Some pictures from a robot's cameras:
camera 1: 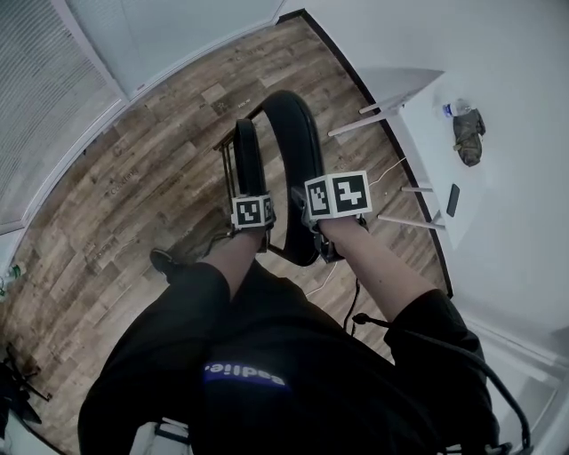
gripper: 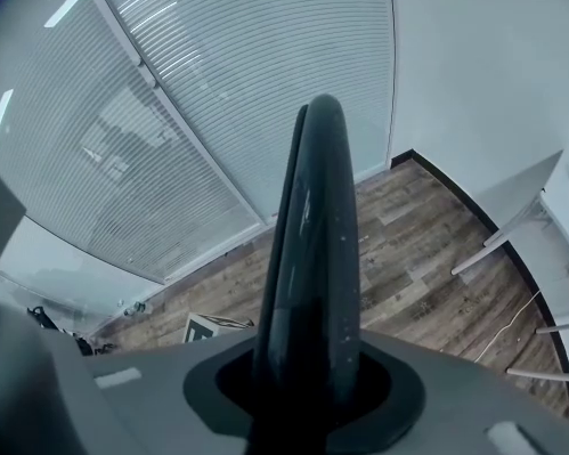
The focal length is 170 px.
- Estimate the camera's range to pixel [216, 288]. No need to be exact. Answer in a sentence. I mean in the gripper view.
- By my estimate, pixel [216, 288] is 1271mm from the camera.
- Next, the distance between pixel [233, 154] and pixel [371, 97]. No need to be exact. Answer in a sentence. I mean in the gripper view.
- Pixel [371, 97] lies at a distance from pixel [233, 154] of about 857mm.
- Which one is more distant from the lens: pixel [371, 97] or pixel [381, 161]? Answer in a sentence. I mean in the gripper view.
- Of pixel [371, 97] and pixel [381, 161], the one with the larger depth is pixel [381, 161].
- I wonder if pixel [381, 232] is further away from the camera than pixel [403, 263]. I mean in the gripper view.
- yes
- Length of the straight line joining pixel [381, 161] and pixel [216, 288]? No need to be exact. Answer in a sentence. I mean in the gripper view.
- The distance from pixel [381, 161] to pixel [216, 288] is 1681mm.
